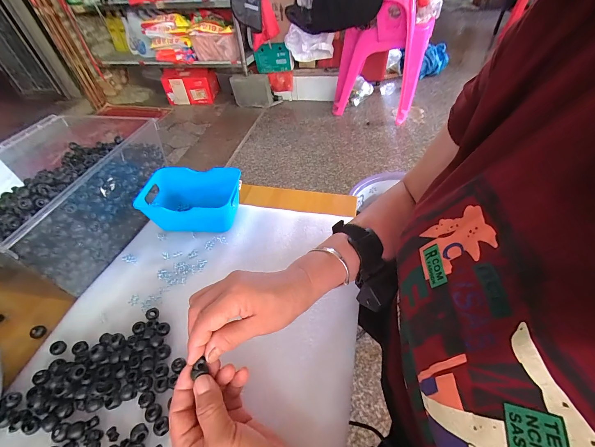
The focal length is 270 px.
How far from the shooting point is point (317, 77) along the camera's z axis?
1909 millimetres

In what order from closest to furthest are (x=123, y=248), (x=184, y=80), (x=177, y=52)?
(x=123, y=248)
(x=177, y=52)
(x=184, y=80)

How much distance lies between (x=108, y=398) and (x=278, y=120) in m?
1.794

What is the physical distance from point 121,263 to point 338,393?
360 millimetres

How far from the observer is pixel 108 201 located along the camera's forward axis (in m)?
0.410

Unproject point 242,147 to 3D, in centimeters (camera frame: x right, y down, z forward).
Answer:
(-33.1, -46.0, 165.4)

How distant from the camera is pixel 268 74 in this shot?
1.926m

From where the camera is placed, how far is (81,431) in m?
0.271

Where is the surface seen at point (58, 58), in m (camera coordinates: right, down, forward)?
(-1.726, -1.194, 1.978)

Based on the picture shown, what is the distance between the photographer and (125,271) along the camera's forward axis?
0.408m

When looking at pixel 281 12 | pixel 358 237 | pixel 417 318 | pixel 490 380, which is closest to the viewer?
pixel 490 380

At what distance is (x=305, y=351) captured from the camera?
0.323m

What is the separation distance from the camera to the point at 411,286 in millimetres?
218

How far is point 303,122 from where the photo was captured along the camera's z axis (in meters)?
1.822

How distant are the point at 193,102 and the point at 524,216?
2427mm

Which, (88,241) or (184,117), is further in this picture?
(184,117)

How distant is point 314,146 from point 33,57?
2.131 m

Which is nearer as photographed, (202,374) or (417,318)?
(417,318)

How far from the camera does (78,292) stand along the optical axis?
381 millimetres

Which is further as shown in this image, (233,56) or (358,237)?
(233,56)

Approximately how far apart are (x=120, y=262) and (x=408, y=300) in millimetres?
413

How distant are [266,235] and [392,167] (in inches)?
44.71

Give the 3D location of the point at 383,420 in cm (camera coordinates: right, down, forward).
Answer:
(21.2, 48.8, 67.8)
